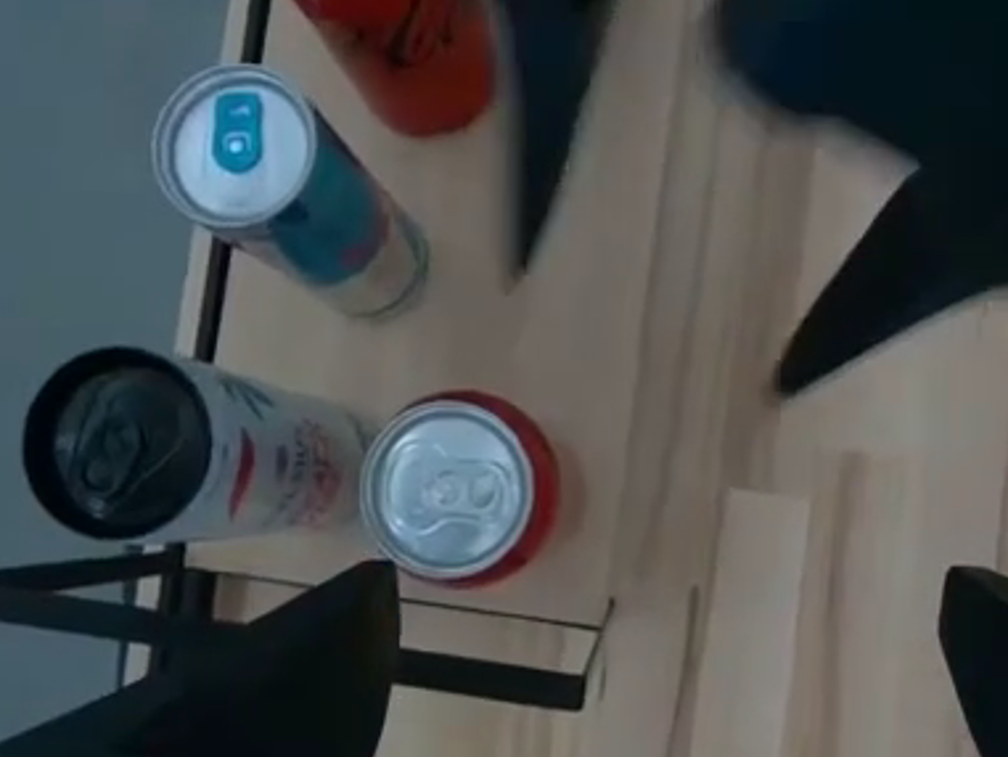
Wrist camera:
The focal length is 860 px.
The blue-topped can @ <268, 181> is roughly 4.6 centimetres across.
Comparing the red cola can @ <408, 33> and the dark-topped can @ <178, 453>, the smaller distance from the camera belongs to the dark-topped can.
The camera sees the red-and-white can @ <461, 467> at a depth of 26.6 centimetres.
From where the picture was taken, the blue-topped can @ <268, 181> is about 26.2 centimetres away.
